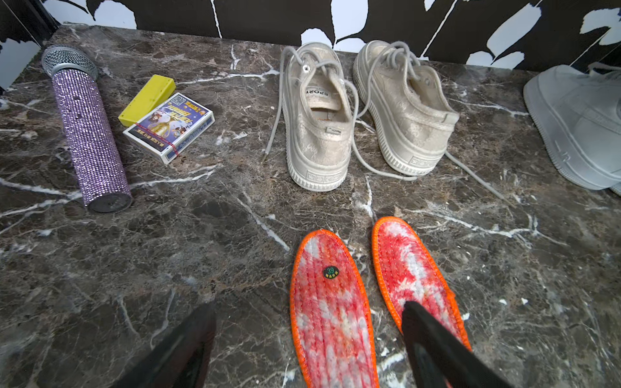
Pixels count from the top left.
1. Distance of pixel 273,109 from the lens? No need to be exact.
about 341 millimetres
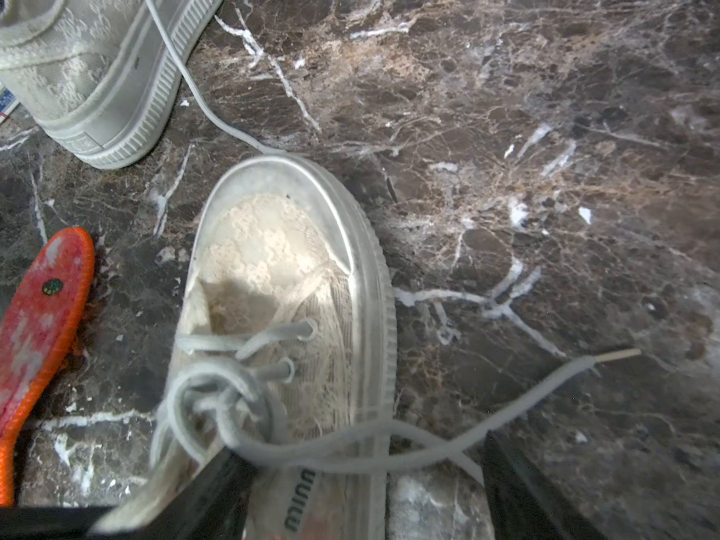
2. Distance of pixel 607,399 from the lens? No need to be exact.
about 127 millimetres
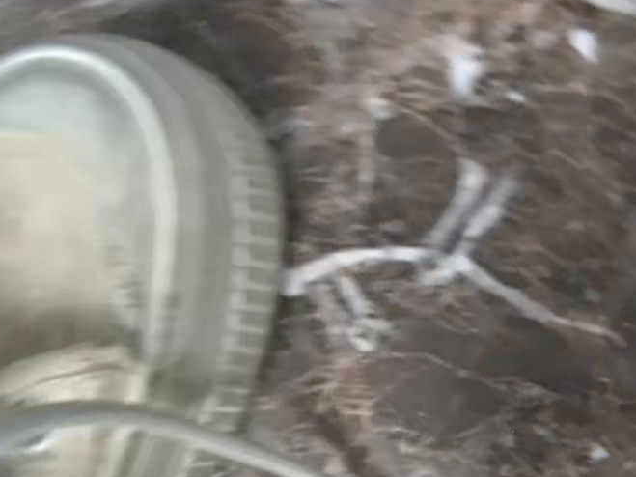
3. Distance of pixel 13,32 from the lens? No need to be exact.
about 233 millimetres
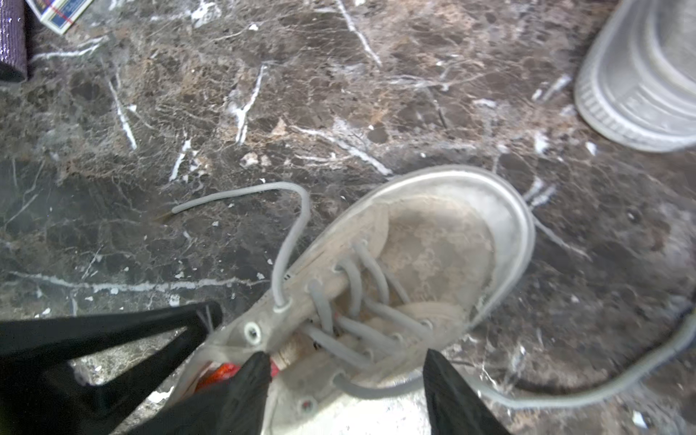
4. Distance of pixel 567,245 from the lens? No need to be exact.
about 161 millimetres
